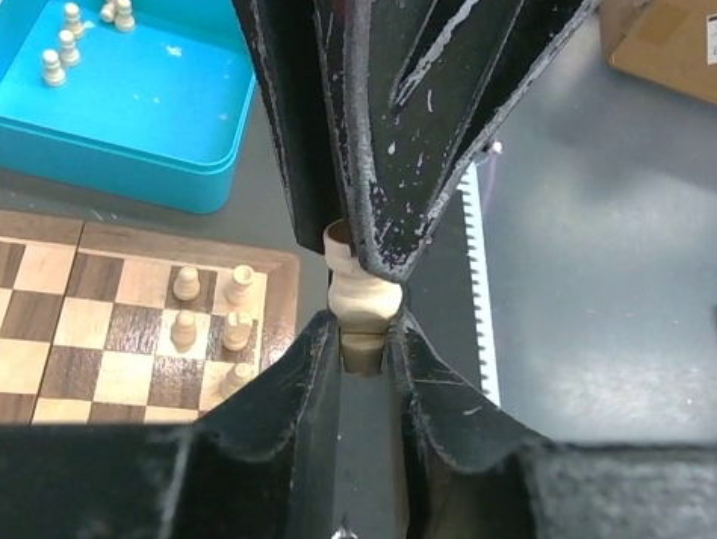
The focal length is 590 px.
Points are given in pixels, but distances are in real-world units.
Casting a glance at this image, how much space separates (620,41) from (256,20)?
2.055ft

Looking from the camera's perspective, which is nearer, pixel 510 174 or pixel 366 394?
pixel 366 394

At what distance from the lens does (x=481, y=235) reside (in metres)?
0.496

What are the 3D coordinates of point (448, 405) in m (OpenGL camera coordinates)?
(0.013, -0.020, -0.088)

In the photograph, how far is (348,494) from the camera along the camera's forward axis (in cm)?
37.6

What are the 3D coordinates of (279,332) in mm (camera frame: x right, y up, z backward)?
(-52, -41, -388)

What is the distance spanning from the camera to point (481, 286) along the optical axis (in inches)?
18.58

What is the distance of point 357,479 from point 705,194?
47.2cm

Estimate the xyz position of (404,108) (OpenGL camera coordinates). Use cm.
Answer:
(0.8, 2.9, -10.5)

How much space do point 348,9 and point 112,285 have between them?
1.055ft

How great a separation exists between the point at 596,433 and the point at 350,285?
382 mm

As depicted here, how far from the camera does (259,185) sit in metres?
0.462

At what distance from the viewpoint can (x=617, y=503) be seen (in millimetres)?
32

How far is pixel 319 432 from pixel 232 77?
463 mm

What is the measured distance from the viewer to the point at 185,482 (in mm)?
38

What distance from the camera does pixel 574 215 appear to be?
0.536 m

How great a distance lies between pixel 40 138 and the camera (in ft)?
1.229

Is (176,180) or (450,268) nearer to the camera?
(176,180)

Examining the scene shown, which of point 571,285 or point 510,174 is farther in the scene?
point 510,174

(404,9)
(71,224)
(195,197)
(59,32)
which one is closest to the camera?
(404,9)

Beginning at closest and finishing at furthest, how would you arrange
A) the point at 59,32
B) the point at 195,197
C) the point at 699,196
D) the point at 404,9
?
the point at 404,9 → the point at 195,197 → the point at 59,32 → the point at 699,196

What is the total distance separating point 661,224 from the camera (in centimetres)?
56.3

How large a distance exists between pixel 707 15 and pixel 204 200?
526 millimetres
